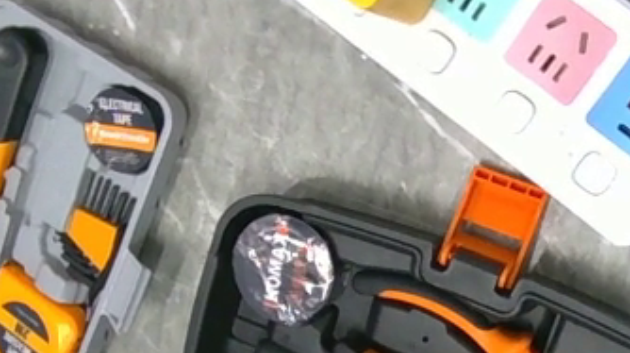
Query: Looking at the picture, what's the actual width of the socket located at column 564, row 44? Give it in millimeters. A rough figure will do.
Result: roughly 33 mm
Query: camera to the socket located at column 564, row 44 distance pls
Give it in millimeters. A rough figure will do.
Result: roughly 325 mm
